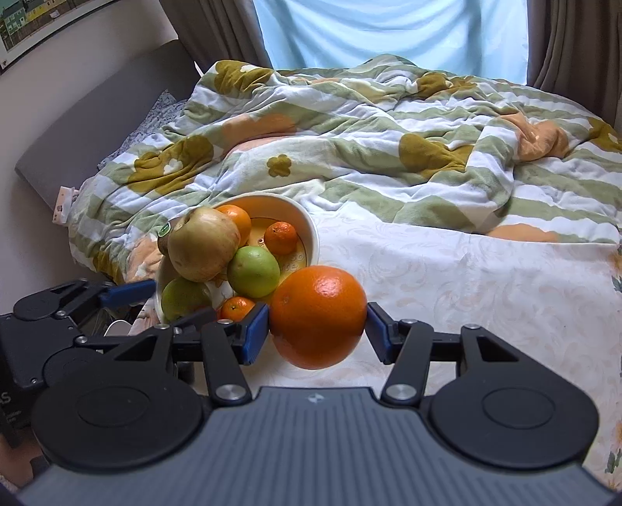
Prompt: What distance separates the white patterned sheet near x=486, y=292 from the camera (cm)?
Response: 23 centimetres

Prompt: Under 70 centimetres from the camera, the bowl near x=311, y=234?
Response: yep

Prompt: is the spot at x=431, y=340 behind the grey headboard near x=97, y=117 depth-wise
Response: nope

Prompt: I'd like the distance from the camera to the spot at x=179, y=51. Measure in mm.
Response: 1199 millimetres

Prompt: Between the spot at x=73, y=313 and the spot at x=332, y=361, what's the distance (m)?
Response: 0.17 metres

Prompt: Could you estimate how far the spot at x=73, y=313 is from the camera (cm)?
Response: 14 centimetres

